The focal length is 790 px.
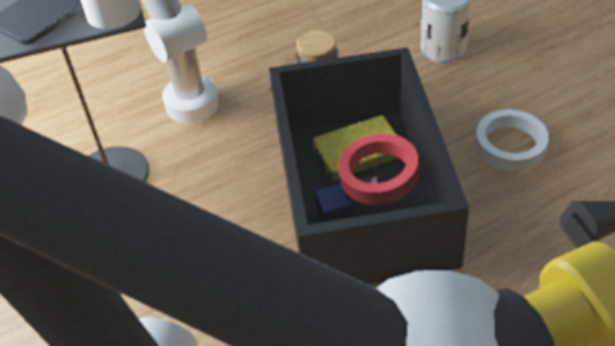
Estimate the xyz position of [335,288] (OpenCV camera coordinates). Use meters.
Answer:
(0.018, 0.072, 0.503)

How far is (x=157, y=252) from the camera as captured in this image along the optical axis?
504 mm

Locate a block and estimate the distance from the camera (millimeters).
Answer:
[333,204], 1031 millimeters

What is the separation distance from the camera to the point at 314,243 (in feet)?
3.01

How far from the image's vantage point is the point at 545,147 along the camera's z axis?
1100mm

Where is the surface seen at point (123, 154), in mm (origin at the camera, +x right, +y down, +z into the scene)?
(-267, -28, 1169)

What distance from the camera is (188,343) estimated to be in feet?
2.70

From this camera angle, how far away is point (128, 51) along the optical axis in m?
1.34

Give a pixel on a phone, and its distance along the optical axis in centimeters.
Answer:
[39, 10], 91.1 centimeters

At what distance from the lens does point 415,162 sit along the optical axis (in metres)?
1.00

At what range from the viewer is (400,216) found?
35.88 inches

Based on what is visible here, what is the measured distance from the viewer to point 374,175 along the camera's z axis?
111.2 cm
